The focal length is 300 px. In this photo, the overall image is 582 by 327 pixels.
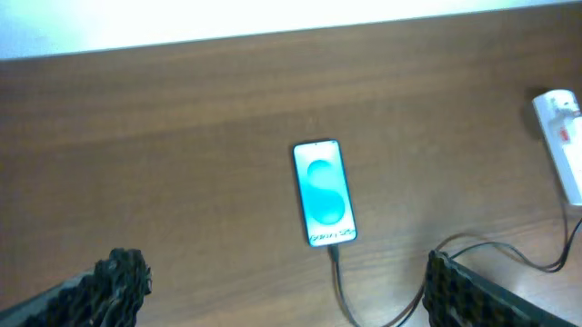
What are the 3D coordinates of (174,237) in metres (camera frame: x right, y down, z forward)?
(-0.169, 0.105, 0.422)

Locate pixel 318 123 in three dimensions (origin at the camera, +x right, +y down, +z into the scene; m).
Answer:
(0.045, -0.068, 0.488)

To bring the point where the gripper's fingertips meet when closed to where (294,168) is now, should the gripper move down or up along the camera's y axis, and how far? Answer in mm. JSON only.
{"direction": "up", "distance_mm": 27}

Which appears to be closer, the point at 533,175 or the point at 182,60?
the point at 182,60

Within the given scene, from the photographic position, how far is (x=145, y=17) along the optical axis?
0.424 m

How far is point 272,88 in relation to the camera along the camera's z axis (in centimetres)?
49.0

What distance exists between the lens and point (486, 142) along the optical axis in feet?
1.713

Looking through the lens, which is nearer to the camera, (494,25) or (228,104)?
(228,104)

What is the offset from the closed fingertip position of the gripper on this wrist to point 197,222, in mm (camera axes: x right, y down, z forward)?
(-136, 51, 336)

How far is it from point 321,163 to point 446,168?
0.724 ft

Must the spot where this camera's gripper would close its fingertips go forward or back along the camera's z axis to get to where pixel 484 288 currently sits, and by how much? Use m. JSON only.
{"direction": "back", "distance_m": 0.024}

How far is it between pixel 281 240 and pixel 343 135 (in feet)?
0.641

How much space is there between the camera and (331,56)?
51.8 cm

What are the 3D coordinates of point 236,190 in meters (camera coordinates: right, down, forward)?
(-0.083, 0.039, 0.448)

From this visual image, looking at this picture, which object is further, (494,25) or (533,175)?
(494,25)

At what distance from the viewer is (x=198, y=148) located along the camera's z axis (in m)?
0.454

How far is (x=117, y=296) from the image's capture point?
8.2 centimetres

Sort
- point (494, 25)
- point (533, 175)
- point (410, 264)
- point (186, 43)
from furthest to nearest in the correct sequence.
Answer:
point (494, 25) > point (533, 175) > point (186, 43) > point (410, 264)

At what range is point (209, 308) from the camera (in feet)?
1.341

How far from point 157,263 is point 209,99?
257 mm

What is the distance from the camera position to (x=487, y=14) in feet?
1.918

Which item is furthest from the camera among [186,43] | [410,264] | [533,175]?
[533,175]

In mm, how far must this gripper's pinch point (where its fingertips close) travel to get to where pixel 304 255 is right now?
361

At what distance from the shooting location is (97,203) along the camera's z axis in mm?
418

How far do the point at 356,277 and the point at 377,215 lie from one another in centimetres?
10.1

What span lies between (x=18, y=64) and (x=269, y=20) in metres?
0.391

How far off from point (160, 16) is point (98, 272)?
1.484ft
